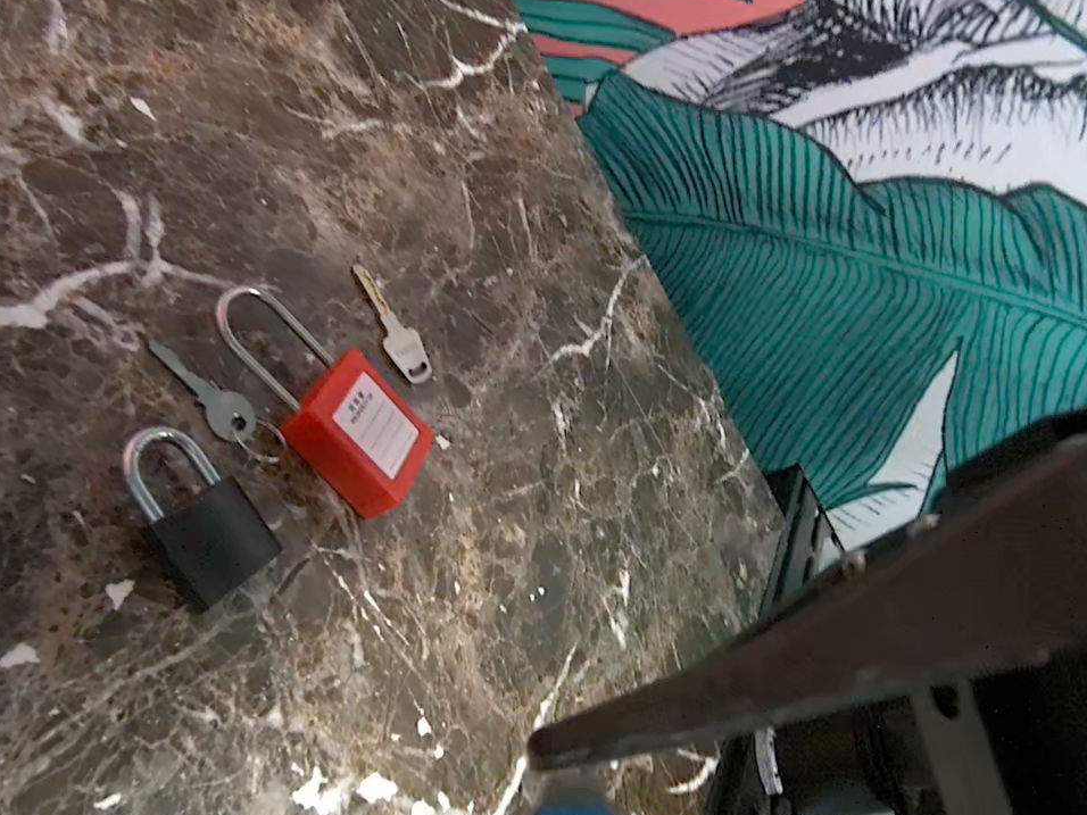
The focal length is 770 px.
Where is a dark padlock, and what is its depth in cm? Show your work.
Position in the image: (213, 535)
Edges: (137, 433), (241, 583)
Size in pixels = √((241 − 137)² + (583 − 433)²) = 183 px
True size ≈ 5.3 cm
Depth = focal length × true size ÷ size in pixels = 770 × 5.3 ÷ 183 = 22.3 cm
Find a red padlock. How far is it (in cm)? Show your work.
Position in the image: (357, 431)
Edges: (280, 429), (358, 351)
Size in pixels = √((358 − 280)² + (429 − 351)²) = 110 px
True size ≈ 3.9 cm
Depth = focal length × true size ÷ size in pixels = 770 × 3.9 ÷ 110 = 27.3 cm
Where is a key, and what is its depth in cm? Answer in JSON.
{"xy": [403, 346], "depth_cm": 33.3}
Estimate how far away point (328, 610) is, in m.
0.261
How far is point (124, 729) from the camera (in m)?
0.201
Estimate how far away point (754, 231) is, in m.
0.640
